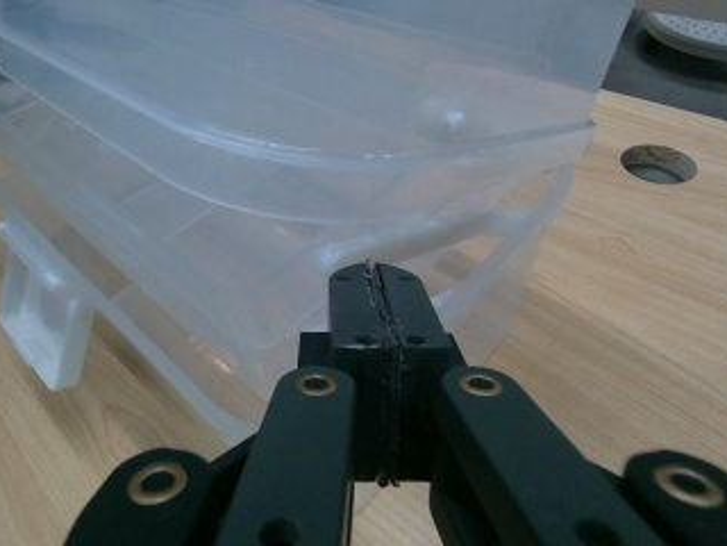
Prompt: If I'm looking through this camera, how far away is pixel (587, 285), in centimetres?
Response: 30.4 centimetres, roughly.

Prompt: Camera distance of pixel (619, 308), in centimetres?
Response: The camera is 29.1 centimetres from pixel (619, 308).

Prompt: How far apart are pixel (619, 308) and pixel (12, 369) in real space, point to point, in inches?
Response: Around 14.1 inches.

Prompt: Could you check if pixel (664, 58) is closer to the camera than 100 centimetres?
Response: no

